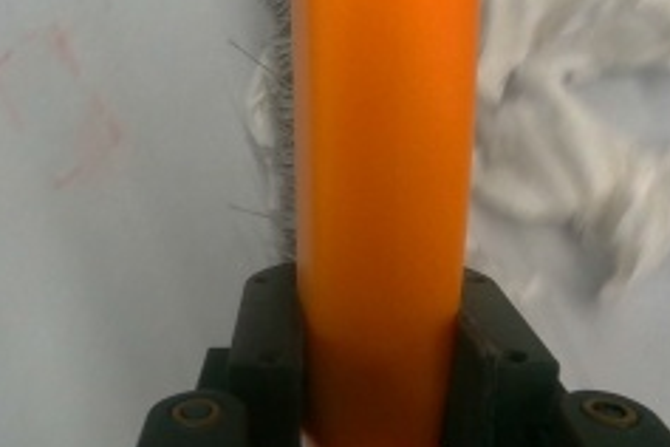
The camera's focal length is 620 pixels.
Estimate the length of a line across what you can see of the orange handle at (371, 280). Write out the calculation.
True size ~ 2.3 cm
Edges: (298, 280), (459, 280)
Apparent size = 459 - 298 = 161 px
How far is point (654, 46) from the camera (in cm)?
14.6
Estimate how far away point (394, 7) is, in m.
0.073
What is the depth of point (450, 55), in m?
0.076
